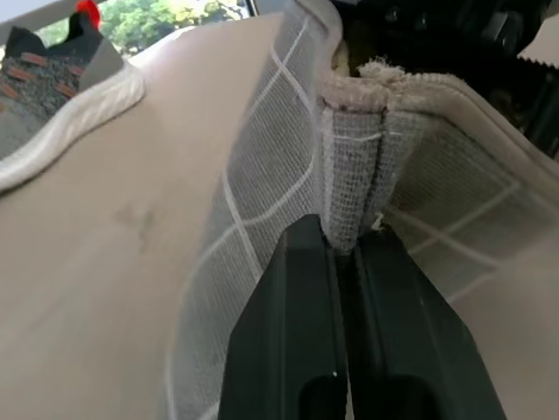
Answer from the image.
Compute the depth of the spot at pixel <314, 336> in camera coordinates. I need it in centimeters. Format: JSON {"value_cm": 6.4}
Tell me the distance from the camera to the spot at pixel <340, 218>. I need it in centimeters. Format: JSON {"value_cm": 7.9}
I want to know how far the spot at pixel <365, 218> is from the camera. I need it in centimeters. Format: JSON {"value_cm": 8.0}
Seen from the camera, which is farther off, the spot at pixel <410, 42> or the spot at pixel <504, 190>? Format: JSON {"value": "spot at pixel <410, 42>"}
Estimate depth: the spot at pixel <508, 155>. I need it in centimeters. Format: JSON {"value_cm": 8.4}
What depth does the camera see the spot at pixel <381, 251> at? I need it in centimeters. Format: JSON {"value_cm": 7.7}
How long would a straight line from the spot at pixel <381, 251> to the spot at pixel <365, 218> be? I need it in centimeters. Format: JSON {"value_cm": 0.6}
